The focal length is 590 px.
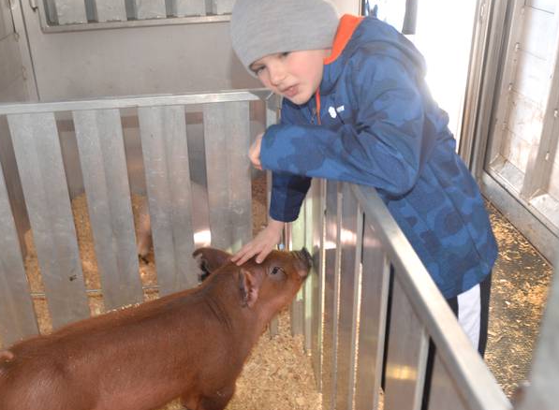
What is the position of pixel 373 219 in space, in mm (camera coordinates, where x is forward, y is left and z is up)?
(1398, -222, -35)

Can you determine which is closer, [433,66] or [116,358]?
[116,358]

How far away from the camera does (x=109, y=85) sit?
4.46 meters

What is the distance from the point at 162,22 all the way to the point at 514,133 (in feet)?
9.10

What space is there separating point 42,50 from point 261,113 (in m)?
2.37

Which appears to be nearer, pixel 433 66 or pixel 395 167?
pixel 395 167

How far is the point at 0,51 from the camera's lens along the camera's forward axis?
3.77 meters

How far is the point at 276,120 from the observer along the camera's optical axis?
2.53 meters

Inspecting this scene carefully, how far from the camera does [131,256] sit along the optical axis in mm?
2758

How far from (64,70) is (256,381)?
113 inches

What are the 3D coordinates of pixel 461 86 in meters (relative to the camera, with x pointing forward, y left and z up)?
(4.86, -1.48, 0.97)

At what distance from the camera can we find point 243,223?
2.77 metres

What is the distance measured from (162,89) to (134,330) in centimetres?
294

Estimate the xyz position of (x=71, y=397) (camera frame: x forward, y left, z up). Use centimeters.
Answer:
(183, 66, -61)

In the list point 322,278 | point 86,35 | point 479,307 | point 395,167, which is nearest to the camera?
point 395,167

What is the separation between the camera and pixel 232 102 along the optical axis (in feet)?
8.15

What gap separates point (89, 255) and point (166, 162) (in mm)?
1445

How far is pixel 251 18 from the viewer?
1.53 meters

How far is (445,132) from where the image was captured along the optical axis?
1641mm

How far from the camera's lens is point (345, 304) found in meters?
1.91

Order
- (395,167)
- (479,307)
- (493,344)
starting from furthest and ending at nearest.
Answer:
1. (493,344)
2. (479,307)
3. (395,167)

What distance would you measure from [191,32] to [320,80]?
299 centimetres
